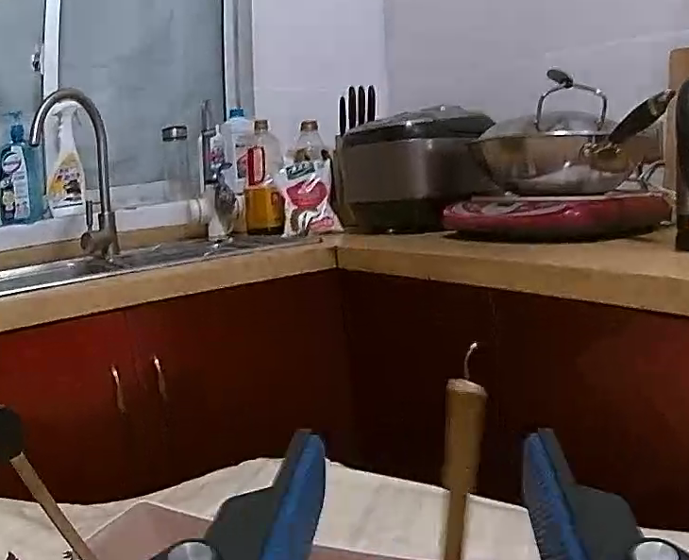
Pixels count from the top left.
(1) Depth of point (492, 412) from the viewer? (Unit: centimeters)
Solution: roughly 76cm
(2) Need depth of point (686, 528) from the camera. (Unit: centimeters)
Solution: roughly 51cm
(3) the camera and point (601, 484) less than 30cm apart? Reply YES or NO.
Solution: NO
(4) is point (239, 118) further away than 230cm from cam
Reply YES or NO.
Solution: NO
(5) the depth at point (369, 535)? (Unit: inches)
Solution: roughly 19in
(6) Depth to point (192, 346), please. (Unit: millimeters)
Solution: roughly 894mm
